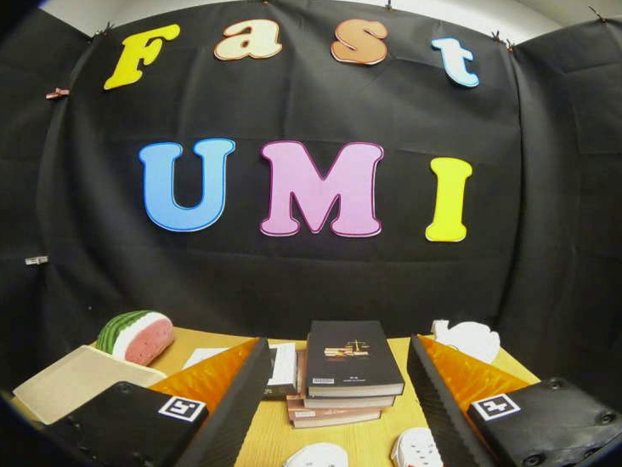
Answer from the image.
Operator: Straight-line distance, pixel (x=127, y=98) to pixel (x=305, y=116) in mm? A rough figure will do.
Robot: 736
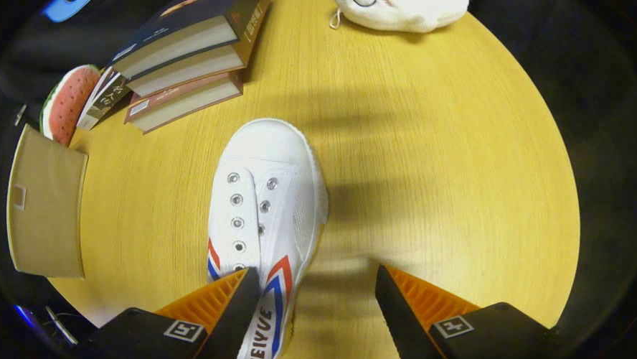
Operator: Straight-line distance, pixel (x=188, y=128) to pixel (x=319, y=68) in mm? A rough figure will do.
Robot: 181
